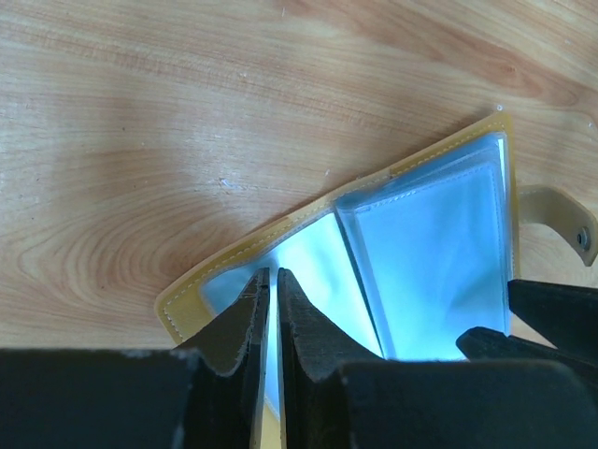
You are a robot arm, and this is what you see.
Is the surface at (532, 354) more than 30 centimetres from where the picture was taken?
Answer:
no
